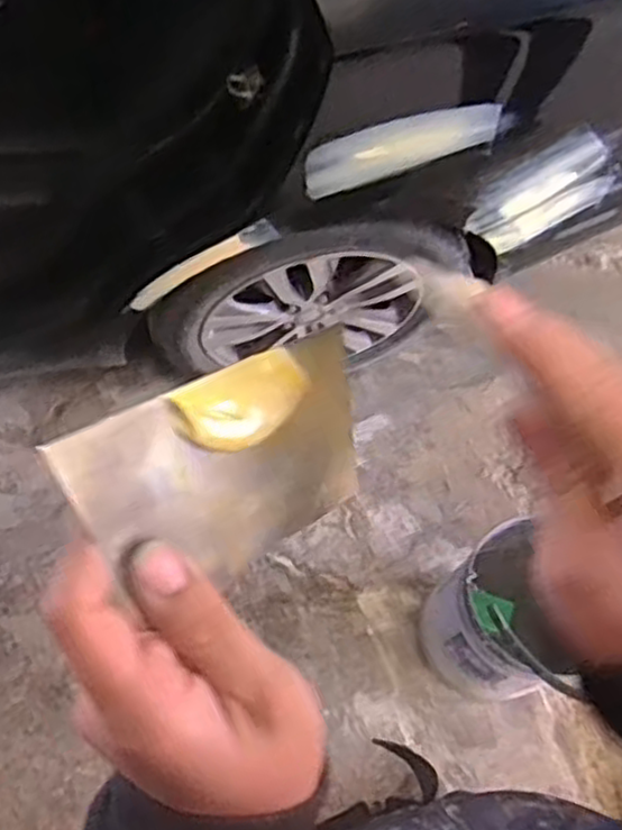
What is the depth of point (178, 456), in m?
0.28
